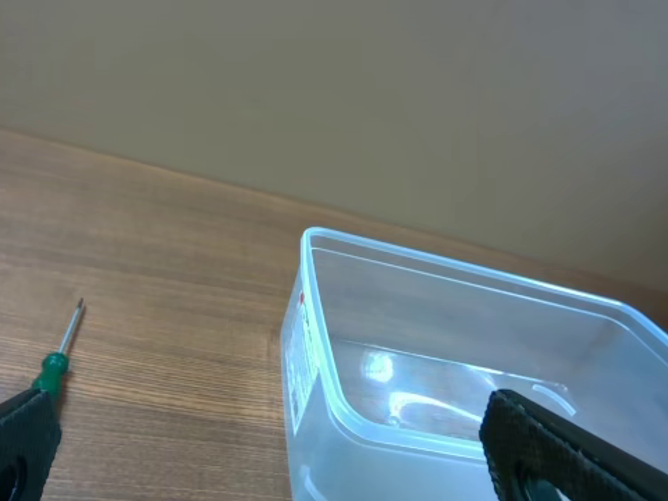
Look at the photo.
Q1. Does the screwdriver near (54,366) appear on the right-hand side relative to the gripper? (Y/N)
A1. N

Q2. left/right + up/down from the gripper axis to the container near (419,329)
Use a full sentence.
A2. It's 12.5 centimetres to the right and 15.6 centimetres down in the gripper's frame.

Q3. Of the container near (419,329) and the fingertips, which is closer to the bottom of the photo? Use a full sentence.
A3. The fingertips are closer to the bottom edge than the container near (419,329).

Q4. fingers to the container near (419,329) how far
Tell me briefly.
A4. It's 31.7 centimetres.

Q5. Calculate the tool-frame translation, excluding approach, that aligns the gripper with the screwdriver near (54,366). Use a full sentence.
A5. Move the gripper 13.3 centimetres to the left and 11.2 centimetres down.

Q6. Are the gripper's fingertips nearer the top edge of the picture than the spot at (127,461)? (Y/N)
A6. Y.

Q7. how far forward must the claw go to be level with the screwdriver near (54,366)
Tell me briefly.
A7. 14.5 centimetres or so.

